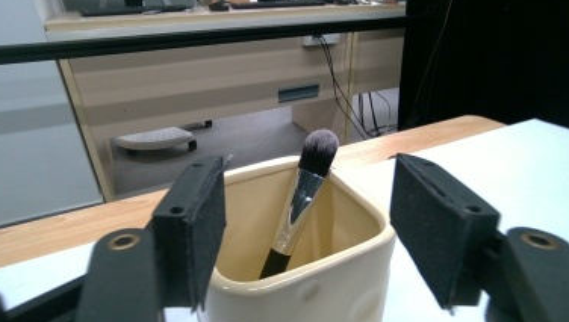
Q: How far from the camera would you say the cup seen at (295, 289) is? Roughly is fine.
A: Looking through the camera, the cup seen at (295, 289) is about 0.1 meters away.
Q: which of the makeup brush seen at (303, 198) and point (186, 262) does the camera see from farther away
A: Of the makeup brush seen at (303, 198) and point (186, 262), the camera is farther from the makeup brush seen at (303, 198).
Q: camera to point (433, 88) distance pls
Roughly is fine.
A: Point (433, 88) sits 1.4 meters from the camera.
Q: need distance point (388, 100) to the cup seen at (295, 289)
Roughly is fine.
A: Between point (388, 100) and the cup seen at (295, 289), the distance is 1.9 meters.
Q: Depth reading at point (388, 100)? Roughly is fine.
A: As far as I can tell, point (388, 100) is 1.9 meters from the camera.
Q: Camera-to-point (77, 167) range? Roughly is fine.
A: Seen from the camera, point (77, 167) lies at a depth of 1.2 meters.
Q: Where along the depth axis is point (342, 97), counting from the camera? Roughly is fine.
A: The estimated depth of point (342, 97) from the camera is 1.7 meters.
Q: distance camera point (208, 50)
Roughly is fine.
A: The distance between the lens and point (208, 50) is 1.3 meters.
